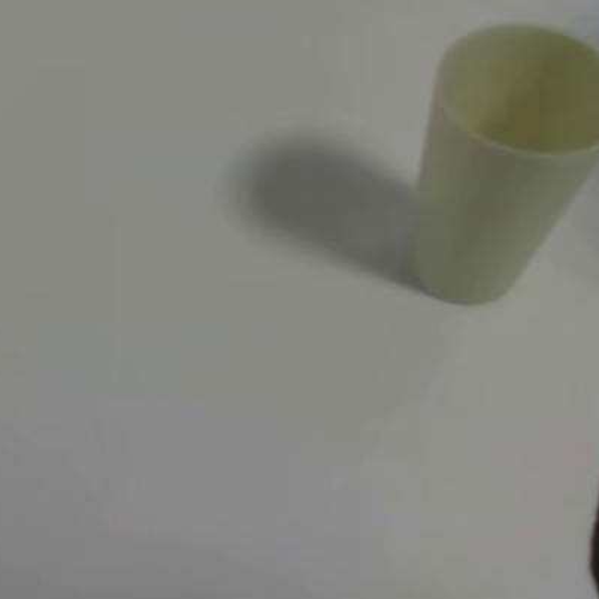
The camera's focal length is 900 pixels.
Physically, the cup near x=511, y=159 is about 10.8 cm in length.
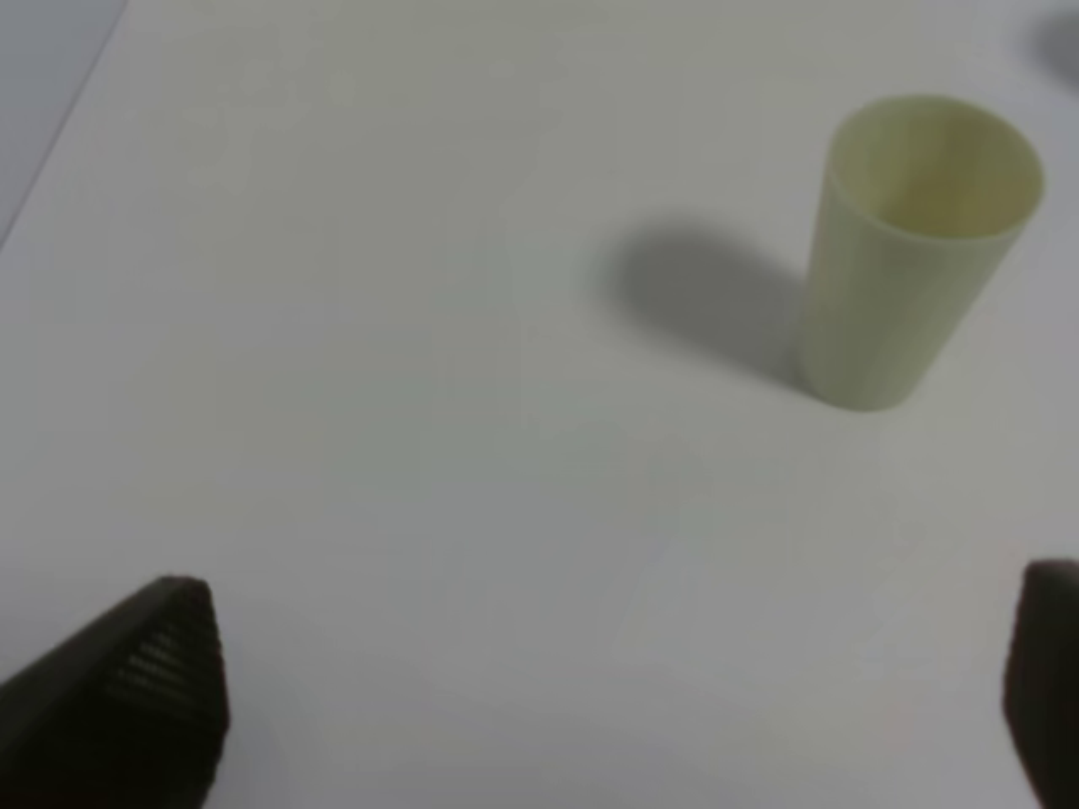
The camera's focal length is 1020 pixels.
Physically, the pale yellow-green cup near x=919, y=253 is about 11.0 cm in length.
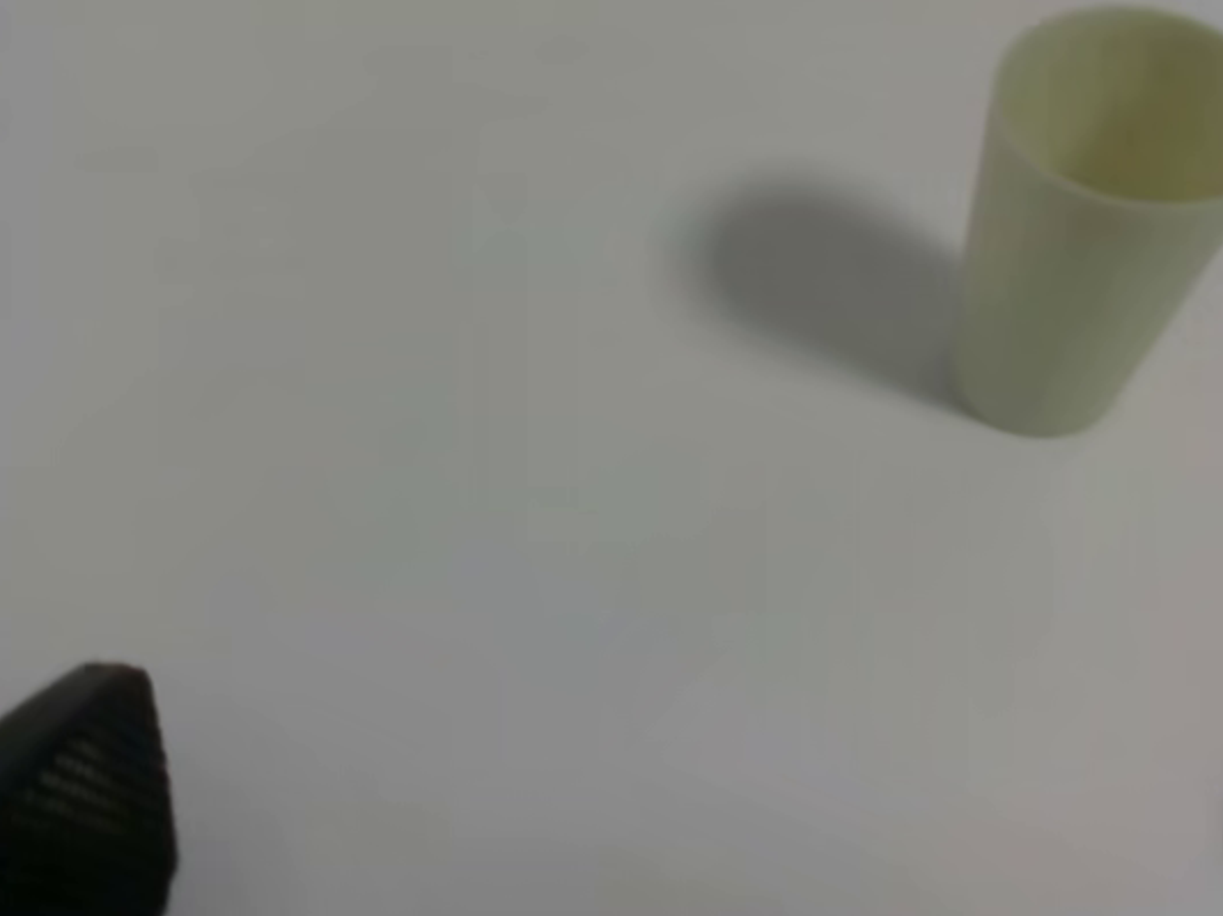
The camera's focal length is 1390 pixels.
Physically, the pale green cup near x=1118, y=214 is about 11.1 cm in length.
